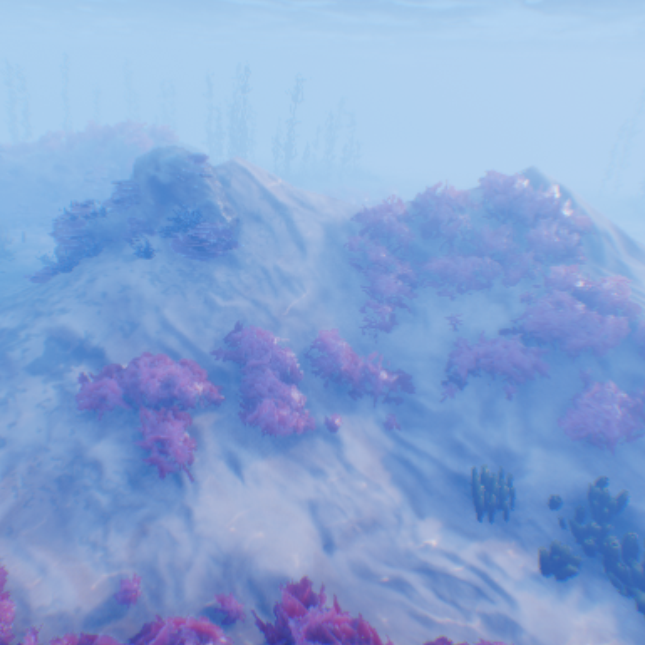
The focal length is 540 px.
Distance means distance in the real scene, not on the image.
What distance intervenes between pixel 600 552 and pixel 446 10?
3766 cm

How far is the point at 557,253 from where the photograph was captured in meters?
15.2

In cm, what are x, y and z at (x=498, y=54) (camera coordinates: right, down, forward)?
(2115, -3288, 6568)

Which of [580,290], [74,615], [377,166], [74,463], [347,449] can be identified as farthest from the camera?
[377,166]

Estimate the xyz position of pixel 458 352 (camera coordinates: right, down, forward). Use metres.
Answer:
(3.27, 0.69, 13.65)

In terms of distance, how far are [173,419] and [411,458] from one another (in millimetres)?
5238

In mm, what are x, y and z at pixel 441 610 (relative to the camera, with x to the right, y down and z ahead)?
(1758, 4362, 8684)

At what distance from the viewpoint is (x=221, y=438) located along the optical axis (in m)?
10.3

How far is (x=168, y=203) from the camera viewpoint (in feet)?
49.4

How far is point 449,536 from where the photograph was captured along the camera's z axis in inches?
408

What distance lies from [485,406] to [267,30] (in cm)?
5297

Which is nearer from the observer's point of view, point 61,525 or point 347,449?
point 61,525

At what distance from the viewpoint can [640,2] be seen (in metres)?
31.8

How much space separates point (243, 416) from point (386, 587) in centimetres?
387

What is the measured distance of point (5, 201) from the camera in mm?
25256

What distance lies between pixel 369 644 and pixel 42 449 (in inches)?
249

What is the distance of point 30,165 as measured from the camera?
82.6ft

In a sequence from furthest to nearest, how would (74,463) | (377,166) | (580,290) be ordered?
(377,166)
(580,290)
(74,463)

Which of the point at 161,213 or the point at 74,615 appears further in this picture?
the point at 161,213

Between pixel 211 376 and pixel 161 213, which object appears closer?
pixel 211 376

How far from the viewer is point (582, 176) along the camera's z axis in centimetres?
6092

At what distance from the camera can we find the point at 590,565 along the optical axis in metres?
10.1

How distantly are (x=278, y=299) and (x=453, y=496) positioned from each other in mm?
5971
